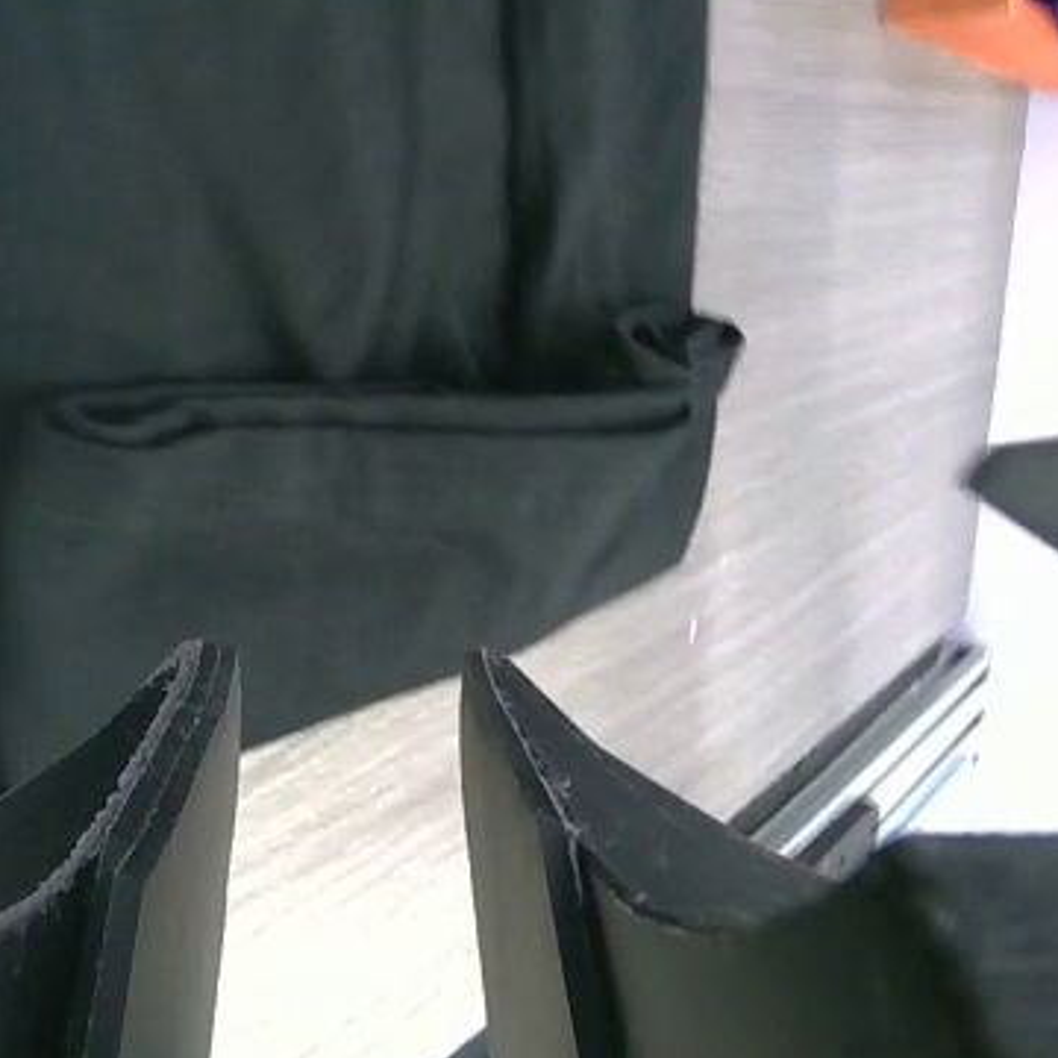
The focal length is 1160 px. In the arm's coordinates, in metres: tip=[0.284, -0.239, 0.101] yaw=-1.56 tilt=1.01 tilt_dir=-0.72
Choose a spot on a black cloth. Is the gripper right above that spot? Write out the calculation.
Black cloth: pixel (342, 371)
Going straight down, the gripper lands at: (13, 575)
Gap right in the image ≈ 0.078 m
Gap up in the image ≈ 0.033 m
Image right, in the arm's axes = (cos(yaw), sin(yaw)) = (cos(-1.56), sin(-1.56)) = (0.011, -1.000)
Image up, in the arm's axes = (-sin(yaw), cos(yaw)) = (1.000, 0.011)
Move = gap right × image right + gap up × image up = 0.078 × (0.011, -1.000) + 0.033 × (1.000, 0.011) = (0.034, -0.078) m
Target = tip + move = (0.284, -0.239) + (0.034, -0.078) = (0.318, -0.317) m
Length of the move = √(0.034² + (-0.078)²) = 0.085 m
Lined up (within 0.02 m)? 0.085 ≥ 0.02, so no
